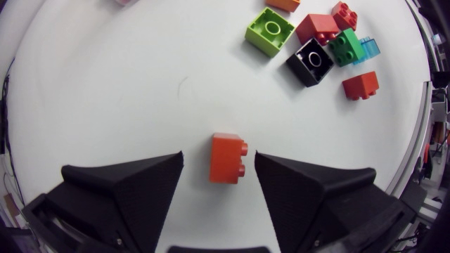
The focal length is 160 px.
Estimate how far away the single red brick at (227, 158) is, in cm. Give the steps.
Actual size ≈ 2.0 cm
Opposite edges: (210, 157), (241, 159)
Size in pixels = √((241 - 210)² + (159 - 157)²) = 31 px
Distance from the camera = focal length × actual size / size in pixels = 160 × 2.0 / 31 = 10.3 cm
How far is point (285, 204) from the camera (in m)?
0.06
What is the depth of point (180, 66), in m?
0.13
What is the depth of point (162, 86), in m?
0.13
